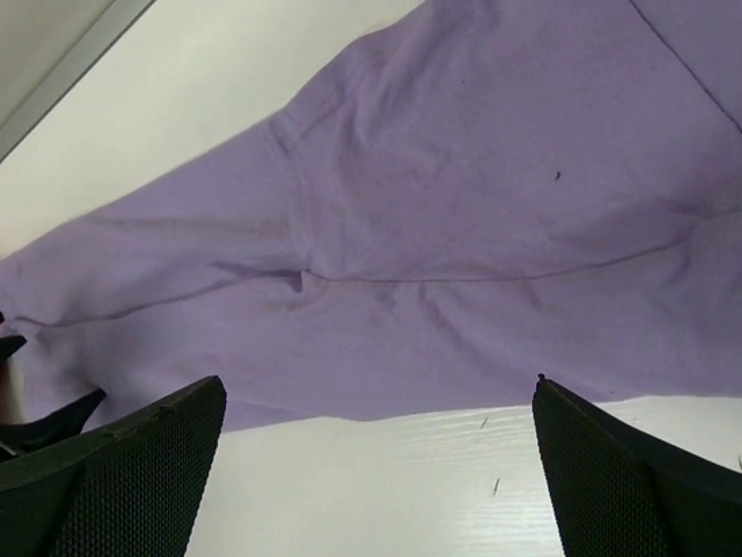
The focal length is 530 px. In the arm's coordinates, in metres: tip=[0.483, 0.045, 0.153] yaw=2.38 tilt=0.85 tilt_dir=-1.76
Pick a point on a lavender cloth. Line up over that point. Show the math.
Lavender cloth: pixel (513, 190)
Where the gripper would land: (529, 317)
Gap right in the image ≈ -0.010 m
Gap up in the image ≈ 0.060 m
Image right, in the arm's axes = (cos(yaw), sin(yaw)) = (cos(2.38), sin(2.38)) = (-0.724, 0.690)
Image up, in the arm's axes = (-sin(yaw), cos(yaw)) = (-0.690, -0.724)
Move = gap right × image right + gap up × image up = -0.010 × (-0.724, 0.690) + 0.060 × (-0.690, -0.724) = (-0.034, -0.050) m
New position = tip + move = (0.483, 0.045) + (-0.034, -0.050) = (0.449, -0.005) m
Length of the move = √((-0.034)² + (-0.050)²) = 0.060 m
Already lined up (within 0.02 m)? 0.060 ≥ 0.02, so no
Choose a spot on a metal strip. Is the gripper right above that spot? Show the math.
Metal strip: pixel (71, 60)
Where the gripper would land: (529, 317)
Gap right in the image ≈ -0.365 m
Gap up in the image ≈ 0.168 m
Image right, in the arm's axes = (cos(yaw), sin(yaw)) = (cos(2.38), sin(2.38)) = (-0.724, 0.690)
Image up, in the arm's axes = (-sin(yaw), cos(yaw)) = (-0.690, -0.724)
Move = gap right × image right + gap up × image up = -0.365 × (-0.724, 0.690) + 0.168 × (-0.690, -0.724) = (0.148, -0.373) m
New position = tip + move = (0.483, 0.045) + (0.148, -0.373) = (0.631, -0.328) m
Length of the move = √(0.148² + (-0.373)²) = 0.401 m
Lined up (within 0.02 m)? 0.401 ≥ 0.02, so no
